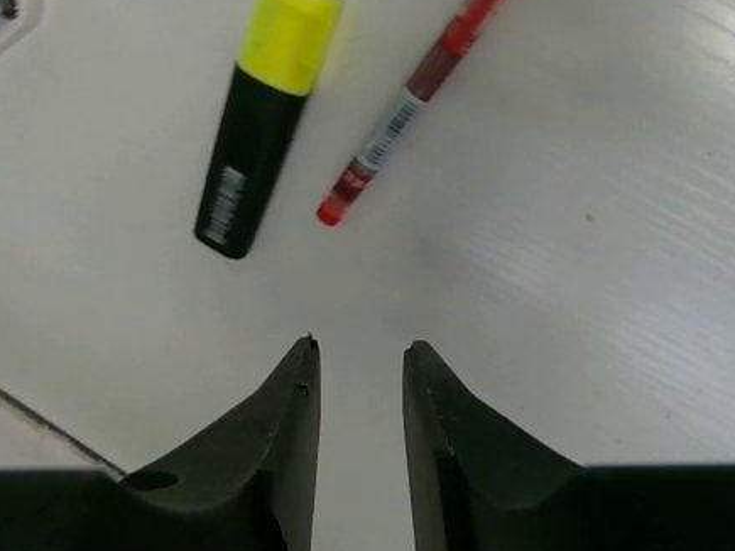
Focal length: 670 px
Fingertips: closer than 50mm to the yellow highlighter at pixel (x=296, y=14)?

No.

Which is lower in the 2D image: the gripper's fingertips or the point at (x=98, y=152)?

The gripper's fingertips.

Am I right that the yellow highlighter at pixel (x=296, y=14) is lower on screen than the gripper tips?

No.

